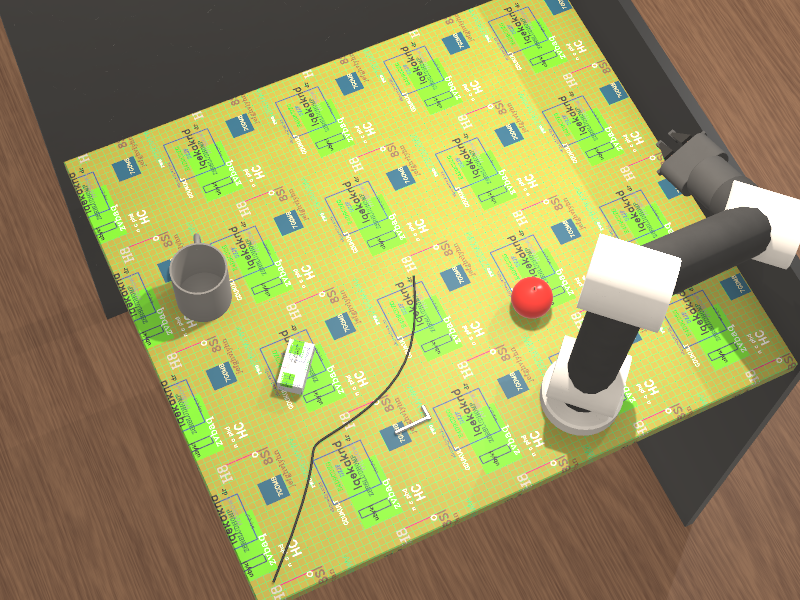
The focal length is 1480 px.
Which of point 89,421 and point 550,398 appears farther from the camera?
point 89,421

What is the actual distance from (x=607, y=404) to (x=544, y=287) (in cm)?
24.4

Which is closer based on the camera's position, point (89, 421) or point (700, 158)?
point (700, 158)

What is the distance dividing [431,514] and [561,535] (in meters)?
1.000

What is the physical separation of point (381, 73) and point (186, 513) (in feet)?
3.717

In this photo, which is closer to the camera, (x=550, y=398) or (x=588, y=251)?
(x=550, y=398)

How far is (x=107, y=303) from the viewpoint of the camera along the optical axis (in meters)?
3.349

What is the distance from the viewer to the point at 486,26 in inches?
106.02

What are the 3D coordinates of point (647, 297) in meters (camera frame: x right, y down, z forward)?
(0.311, -0.003, 1.864)

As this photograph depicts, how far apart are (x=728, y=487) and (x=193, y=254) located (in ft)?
4.849

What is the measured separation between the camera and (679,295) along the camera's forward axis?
8.125 feet

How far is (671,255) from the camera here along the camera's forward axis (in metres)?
1.909

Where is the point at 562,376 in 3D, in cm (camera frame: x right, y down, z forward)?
(24.8, 11.7, 226.4)

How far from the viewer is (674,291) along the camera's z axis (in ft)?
6.361

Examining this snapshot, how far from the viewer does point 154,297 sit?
2.442 m

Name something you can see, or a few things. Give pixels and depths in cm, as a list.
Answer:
- mug (201, 281): 245.2 cm

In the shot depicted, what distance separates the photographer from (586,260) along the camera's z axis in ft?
8.197

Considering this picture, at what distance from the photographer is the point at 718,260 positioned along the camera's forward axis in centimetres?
199.1
